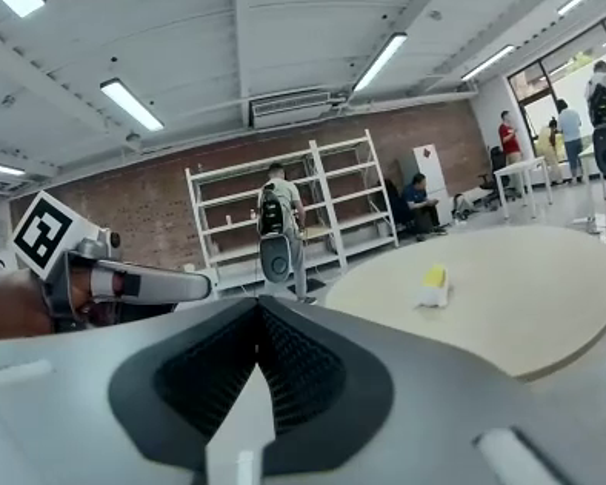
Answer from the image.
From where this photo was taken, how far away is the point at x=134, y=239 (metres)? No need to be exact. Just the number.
3.6

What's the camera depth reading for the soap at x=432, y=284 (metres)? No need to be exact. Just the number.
0.7

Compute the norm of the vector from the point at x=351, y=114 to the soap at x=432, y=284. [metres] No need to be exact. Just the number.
4.3

